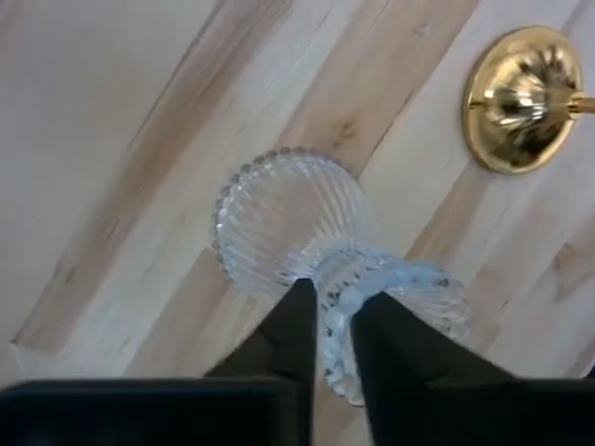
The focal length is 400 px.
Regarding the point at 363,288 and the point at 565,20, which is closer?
the point at 363,288

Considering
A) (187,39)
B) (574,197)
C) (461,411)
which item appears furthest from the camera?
(574,197)

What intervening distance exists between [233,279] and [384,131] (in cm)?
8.9

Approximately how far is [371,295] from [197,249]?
89 millimetres

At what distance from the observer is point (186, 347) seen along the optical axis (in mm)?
172

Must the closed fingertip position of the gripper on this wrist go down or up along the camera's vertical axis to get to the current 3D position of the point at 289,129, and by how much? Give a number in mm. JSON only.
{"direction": "up", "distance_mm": 57}

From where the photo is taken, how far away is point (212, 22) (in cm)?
13.8

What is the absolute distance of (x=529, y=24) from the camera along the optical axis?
0.577 ft

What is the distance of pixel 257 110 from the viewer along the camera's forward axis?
5.97 inches

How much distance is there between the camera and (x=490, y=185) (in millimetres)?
195

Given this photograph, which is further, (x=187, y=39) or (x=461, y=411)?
(x=187, y=39)

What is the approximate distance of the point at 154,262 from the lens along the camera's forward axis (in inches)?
6.18

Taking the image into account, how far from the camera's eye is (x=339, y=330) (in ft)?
0.315

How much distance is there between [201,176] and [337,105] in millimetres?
61

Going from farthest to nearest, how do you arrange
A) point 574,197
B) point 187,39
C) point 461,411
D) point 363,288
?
1. point 574,197
2. point 187,39
3. point 363,288
4. point 461,411

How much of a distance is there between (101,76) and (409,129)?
12.1 cm

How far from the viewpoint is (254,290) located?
164 millimetres

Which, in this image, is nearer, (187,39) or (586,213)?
(187,39)

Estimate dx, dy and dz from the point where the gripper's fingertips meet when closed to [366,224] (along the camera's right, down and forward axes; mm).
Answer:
(20, -19, 65)

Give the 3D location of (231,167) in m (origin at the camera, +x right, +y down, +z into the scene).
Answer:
(-0.026, -0.021, 0.155)

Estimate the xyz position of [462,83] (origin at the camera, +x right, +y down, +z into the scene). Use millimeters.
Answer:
(72, -60, 174)

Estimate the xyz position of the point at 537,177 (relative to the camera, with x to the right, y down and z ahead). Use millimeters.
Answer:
(122, -23, 202)

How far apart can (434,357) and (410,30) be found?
0.139 m

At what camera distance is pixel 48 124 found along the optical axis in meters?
0.133

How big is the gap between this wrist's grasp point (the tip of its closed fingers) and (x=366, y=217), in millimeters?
71

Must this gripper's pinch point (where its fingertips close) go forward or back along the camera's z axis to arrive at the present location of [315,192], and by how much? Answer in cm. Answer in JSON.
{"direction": "forward", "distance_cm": 5.1}
